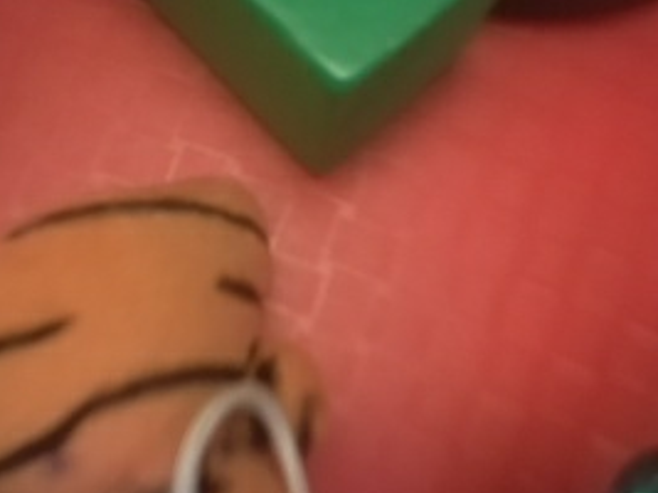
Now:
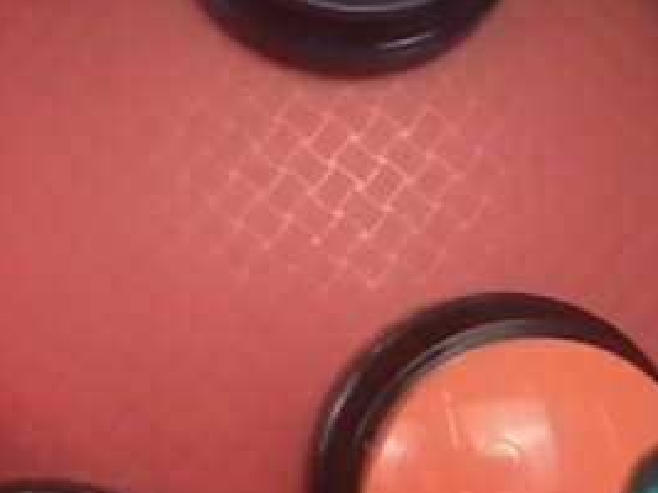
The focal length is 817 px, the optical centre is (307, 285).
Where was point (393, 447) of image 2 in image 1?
out of view
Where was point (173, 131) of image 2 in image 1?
out of view
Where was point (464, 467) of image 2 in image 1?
out of view
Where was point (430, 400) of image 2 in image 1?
out of view
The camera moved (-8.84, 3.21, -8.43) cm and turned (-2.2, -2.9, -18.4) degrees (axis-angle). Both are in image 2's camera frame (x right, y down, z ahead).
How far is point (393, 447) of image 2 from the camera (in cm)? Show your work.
Match in image 1: out of view, so can't triangulate
Depth: about 15.5 cm
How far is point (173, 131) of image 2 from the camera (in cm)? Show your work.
Match in image 1: out of view, so can't triangulate
Depth: about 19.1 cm
